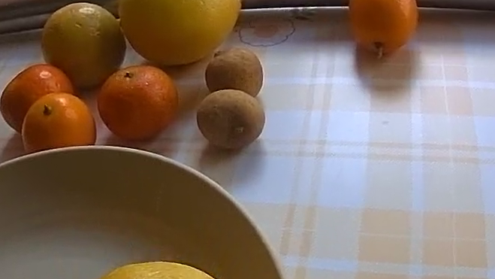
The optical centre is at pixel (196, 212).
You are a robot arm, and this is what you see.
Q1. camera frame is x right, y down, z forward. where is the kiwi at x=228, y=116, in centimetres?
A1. (2.7, -4.4, 23.9)

